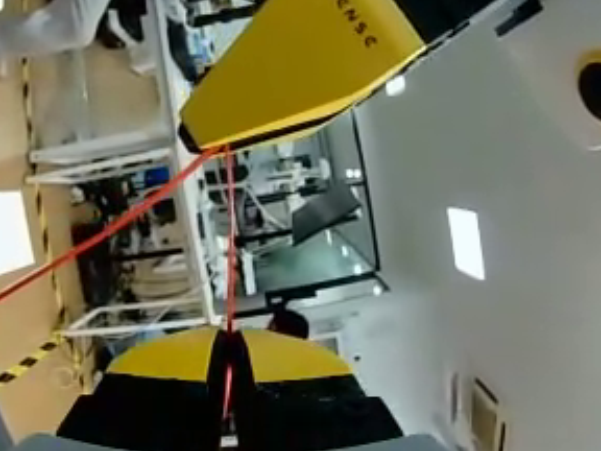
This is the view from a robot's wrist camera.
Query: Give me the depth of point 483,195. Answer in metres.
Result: Maybe 3.197 m.
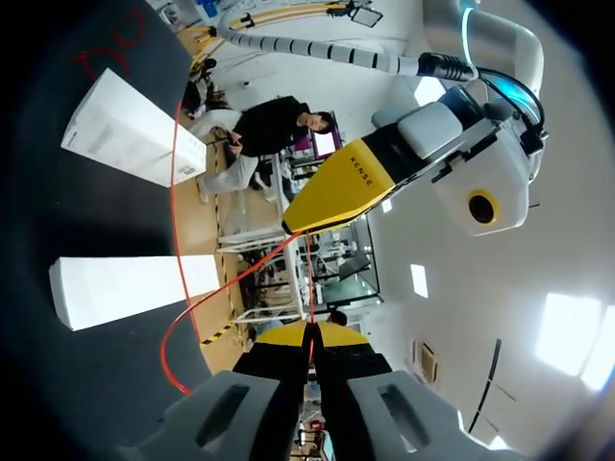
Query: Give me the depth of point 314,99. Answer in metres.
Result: Maybe 2.746 m.
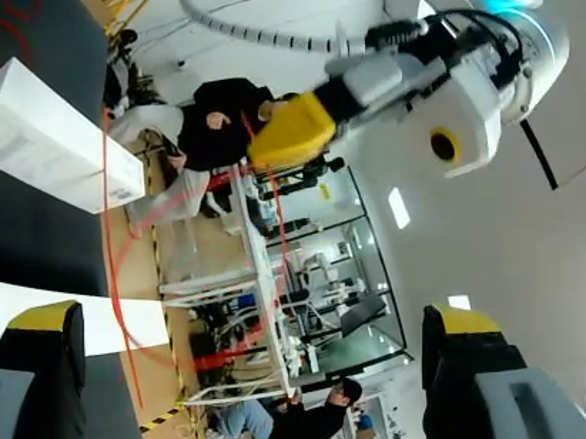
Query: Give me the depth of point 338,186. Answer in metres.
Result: Maybe 5.875 m.
